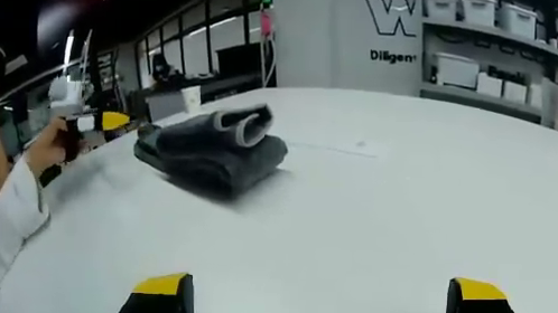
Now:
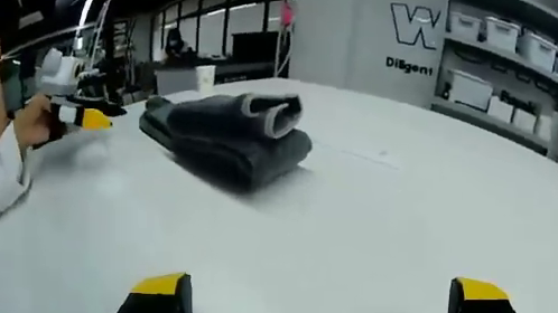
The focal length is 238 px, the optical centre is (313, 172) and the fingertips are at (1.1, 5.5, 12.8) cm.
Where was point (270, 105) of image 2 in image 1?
[239, 118]
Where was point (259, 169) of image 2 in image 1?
[238, 177]
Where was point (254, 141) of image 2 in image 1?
[229, 152]
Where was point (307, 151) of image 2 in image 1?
[283, 154]
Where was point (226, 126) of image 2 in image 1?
[204, 142]
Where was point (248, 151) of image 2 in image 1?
[225, 161]
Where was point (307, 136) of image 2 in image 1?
[281, 141]
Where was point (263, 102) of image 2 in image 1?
[233, 116]
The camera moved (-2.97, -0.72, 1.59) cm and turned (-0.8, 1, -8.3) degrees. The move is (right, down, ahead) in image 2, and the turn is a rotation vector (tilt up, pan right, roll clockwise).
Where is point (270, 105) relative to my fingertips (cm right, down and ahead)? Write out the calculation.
Same point in image 1: (239, 118)
Lens distortion: small
With the camera's turn undone = (239, 118) rotated by (0.8, -1, 8.3) degrees = (243, 104)
Parallax in x = 243 - 270 = -27 px
Pixels from centre = 243 - 313 = -70 px
Depth = (focal length × move right - pixels from centre × move ahead) / parallax = (238 × (-2.97) - (-70) × 1.59) / (-27) = (-706.86 - (-111.3)) / (-27) = -595.56 / (-27) = 22.1 cm
Right of the camera ≈ -4.2 cm
Down from the camera ≈ -6.5 cm
Offset = (right, down, depth) - fingertips = (-4.2, -6.5, 22.1) - (1.1, 5.5, 12.8) = (-5.3, -12.0, 9.3) cm
If I closed now, would that point be between the fingertips? no
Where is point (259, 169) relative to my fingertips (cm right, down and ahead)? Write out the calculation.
Same point in image 1: (238, 177)
Lens distortion: too large to triangulate
Depth ≈ 21.2 cm
Right of the camera = (x - centre x) × depth / focal length = (259 - 313) × 21.2 / 238 = -4.8 cm
Down from the camera = (y - centre y) × depth / focal length = (169 - 172) × 21.2 / 238 = -0.3 cm
Offset = (right, down, depth) - fingertips = (-4.8, -0.3, 21.2) - (1.1, 5.5, 12.8) = (-5.9, -5.8, 8.4) cm
If I closed now, would that point be between the fingertips? no
